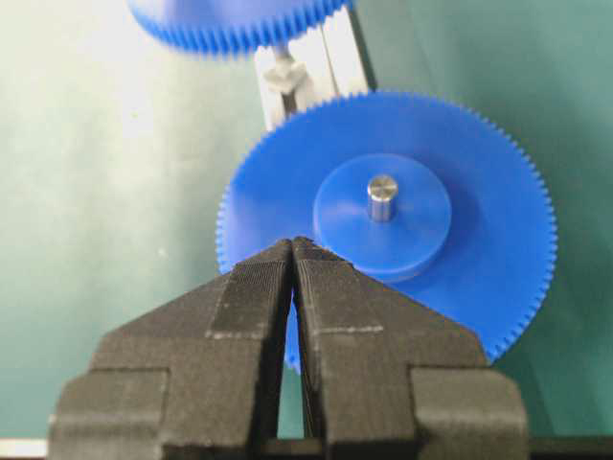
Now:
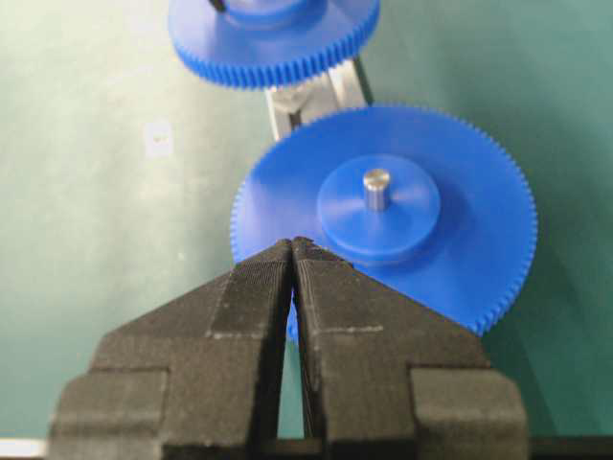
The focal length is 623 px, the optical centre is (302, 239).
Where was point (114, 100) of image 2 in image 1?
[87, 67]
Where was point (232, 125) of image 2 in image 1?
[218, 101]
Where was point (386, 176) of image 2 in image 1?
[393, 186]
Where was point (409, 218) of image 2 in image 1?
[417, 231]
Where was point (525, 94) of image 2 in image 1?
[541, 76]
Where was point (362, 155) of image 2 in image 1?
[365, 151]
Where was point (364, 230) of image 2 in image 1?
[366, 243]
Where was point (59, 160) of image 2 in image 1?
[27, 136]
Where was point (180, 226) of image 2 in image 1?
[161, 217]
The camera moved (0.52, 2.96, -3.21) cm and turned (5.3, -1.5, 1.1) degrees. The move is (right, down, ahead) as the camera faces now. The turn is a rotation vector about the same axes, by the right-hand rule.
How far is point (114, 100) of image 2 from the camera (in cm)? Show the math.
Same point in image 1: (87, 67)
Lens distortion: small
With the camera's turn undone = (87, 67) rotated by (-5.3, 1.5, -1.1) degrees = (107, 133)
Shift in y = 133 - 100 = 33 px
Pixels from centre = 133 - 239 = -106 px
Depth = (focal length * move down - pixels from centre * move ahead) / shift = (623 * 2.96 - (-106) * (-3.21)) / 33 = (1844.08 - 340.26) / 33 = 1503.82 / 33 = 45.6 cm
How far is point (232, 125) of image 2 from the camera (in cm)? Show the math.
Same point in image 1: (218, 101)
Lens distortion: small
With the camera's turn undone = (218, 101) rotated by (-5.3, 1.5, -1.1) degrees = (234, 162)
Shift in y = 162 - 125 = 37 px
Pixels from centre = 162 - 239 = -77 px
Depth = (focal length * move down - pixels from centre * move ahead) / shift = (623 * 2.96 - (-77) * (-3.21)) / 37 = (1844.08 - 247.17) / 37 = 1596.91 / 37 = 43.2 cm
